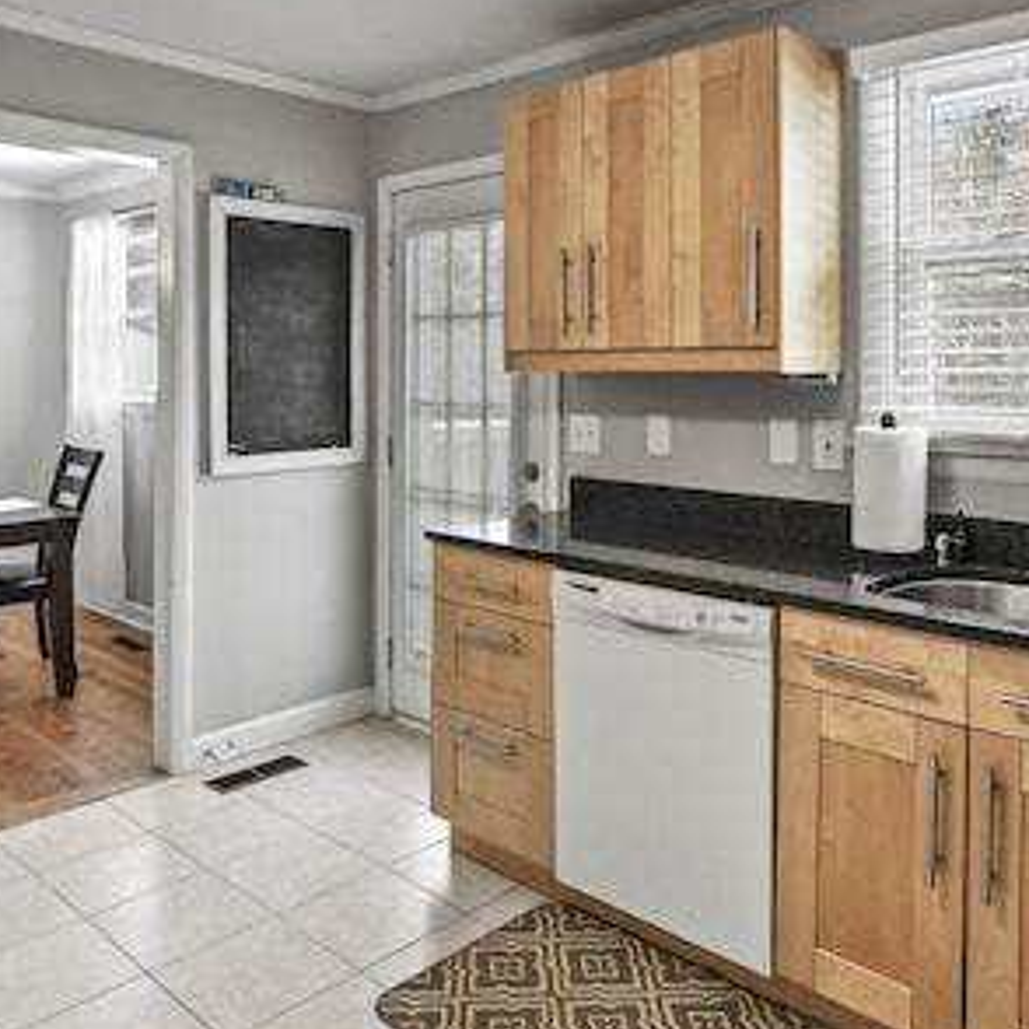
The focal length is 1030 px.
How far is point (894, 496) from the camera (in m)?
2.527
